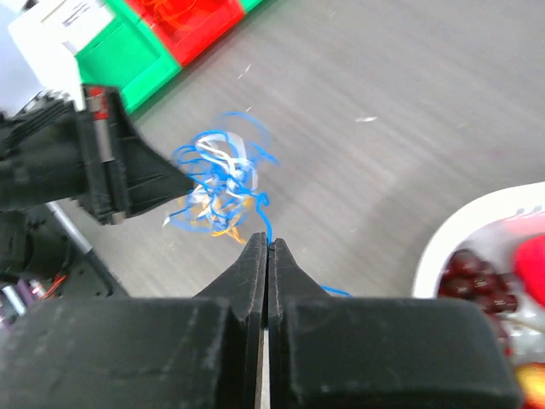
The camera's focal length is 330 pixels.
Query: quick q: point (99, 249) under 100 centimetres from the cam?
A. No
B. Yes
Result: B
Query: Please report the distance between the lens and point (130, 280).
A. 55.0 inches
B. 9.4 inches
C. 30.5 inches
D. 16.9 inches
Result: D
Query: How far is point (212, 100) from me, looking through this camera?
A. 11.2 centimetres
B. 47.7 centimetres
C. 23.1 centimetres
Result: B
